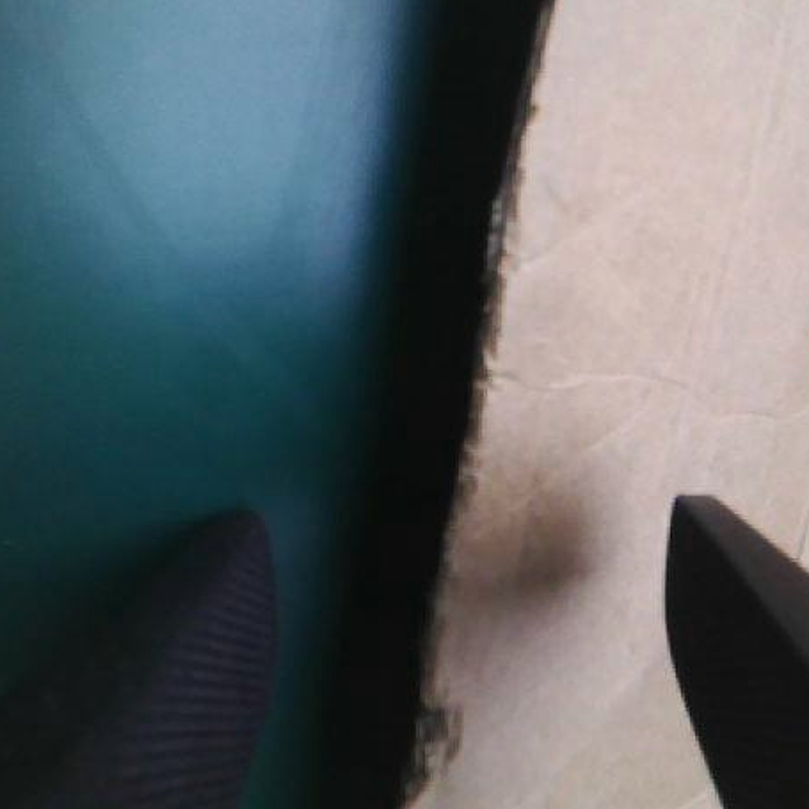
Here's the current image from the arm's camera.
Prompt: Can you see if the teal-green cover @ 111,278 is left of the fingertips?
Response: Yes.

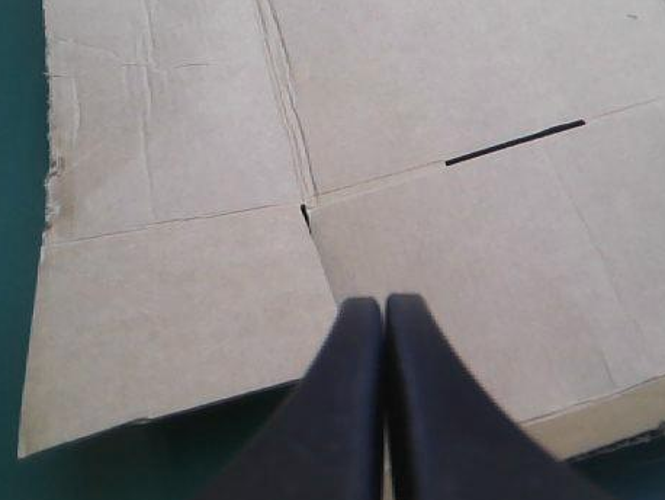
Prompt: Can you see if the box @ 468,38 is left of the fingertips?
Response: No.

